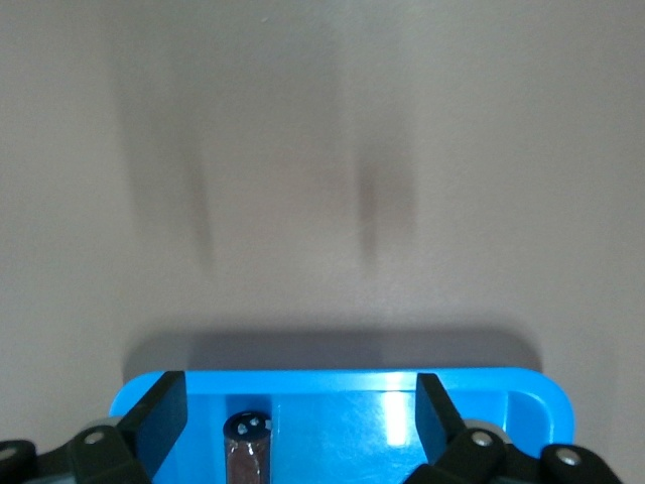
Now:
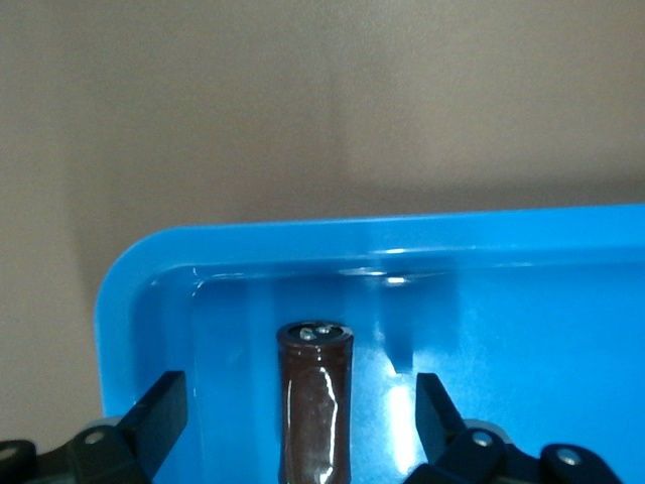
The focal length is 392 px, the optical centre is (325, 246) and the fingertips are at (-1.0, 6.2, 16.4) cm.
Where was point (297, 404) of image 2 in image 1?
[234, 473]
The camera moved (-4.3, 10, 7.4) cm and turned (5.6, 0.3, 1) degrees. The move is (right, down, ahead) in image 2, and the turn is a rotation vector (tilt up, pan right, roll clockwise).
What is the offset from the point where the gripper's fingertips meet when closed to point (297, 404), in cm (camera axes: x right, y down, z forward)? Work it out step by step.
Same point in image 1: (234, 473)
Lens distortion: small
Without the rotation = (234, 473) rotated by (-5.6, -0.3, -1) degrees = (230, 529)
Shift in y = 529 - 404 = 125 px
Pixels from centre = 529 - 246 = 283 px
Depth = (focal length * move down - pixels from centre * move ahead) / shift = (392 * 10 - 283 * 7.4) / 125 = (3920 - 2094.2) / 125 = 1825.8 / 125 = 14.6 cm
Right of the camera = (x - centre x) * depth / focal length = (297 - 325) * 14.6 / 392 = -1.0 cm
Down from the camera = (y - centre y) * depth / focal length = (404 - 246) * 14.6 / 392 = 5.9 cm
Offset = (right, down, depth) - fingertips = (-1.0, 5.9, 14.6) - (-1.0, 6.2, 16.4) = (0.0, -0.3, -1.8) cm
Would the fingertips close on that exact spot? yes
